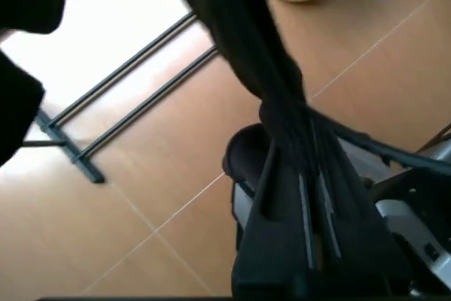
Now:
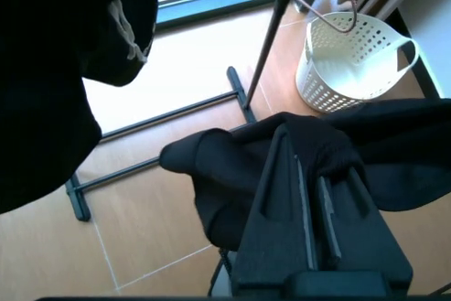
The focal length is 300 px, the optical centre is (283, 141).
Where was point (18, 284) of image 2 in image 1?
[70, 249]
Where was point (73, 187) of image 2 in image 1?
[76, 155]
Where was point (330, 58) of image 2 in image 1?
out of view
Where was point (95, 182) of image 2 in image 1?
[94, 145]
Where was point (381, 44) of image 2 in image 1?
out of view
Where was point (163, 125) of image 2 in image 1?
[136, 69]
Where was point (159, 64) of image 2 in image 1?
[106, 4]
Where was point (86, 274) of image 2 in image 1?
[122, 227]
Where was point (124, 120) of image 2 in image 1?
[96, 76]
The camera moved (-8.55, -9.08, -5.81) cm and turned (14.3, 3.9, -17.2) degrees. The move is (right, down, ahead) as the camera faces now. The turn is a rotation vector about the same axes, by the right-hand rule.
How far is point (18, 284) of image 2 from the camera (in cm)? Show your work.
In image 1: (70, 249)
Lens distortion: too large to triangulate
Estimated depth ~ 94.5 cm
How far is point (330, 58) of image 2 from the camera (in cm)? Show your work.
In image 1: out of view, so can't triangulate
Estimated depth ~ 145.2 cm
